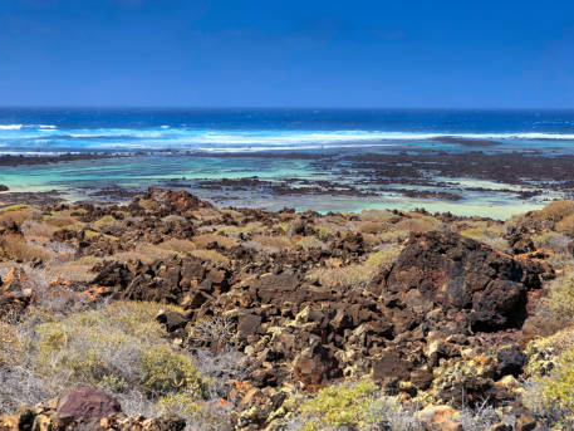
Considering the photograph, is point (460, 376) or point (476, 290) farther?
point (476, 290)

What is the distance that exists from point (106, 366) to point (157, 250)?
8.47 meters

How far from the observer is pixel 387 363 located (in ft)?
16.7

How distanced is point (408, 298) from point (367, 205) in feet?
68.5

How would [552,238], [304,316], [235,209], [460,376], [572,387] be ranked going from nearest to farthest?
1. [572,387]
2. [460,376]
3. [304,316]
4. [552,238]
5. [235,209]

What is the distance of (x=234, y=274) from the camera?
31.1 feet

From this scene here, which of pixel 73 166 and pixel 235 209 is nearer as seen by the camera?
pixel 235 209

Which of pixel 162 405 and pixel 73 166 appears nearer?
pixel 162 405

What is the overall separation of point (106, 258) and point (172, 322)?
5.75 meters

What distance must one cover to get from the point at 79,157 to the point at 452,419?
1945 inches

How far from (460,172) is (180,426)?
126 ft

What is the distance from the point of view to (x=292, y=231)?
17.2 m

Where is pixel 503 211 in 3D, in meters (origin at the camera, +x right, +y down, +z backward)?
(10.03, -0.17, -25.61)

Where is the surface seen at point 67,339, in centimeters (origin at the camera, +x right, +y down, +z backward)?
(-204, 116, -540)

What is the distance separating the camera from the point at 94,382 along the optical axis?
492cm

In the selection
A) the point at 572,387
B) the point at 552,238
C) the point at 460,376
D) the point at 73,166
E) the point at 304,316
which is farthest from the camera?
the point at 73,166

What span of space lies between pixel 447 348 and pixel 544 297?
266 cm

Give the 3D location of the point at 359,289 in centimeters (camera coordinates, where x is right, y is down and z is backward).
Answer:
(108, 110, -829)

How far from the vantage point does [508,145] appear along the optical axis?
208 ft

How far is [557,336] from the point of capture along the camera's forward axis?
544 centimetres

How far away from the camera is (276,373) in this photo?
541 cm

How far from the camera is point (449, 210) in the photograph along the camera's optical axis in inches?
1039

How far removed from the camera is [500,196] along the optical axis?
99.4 feet
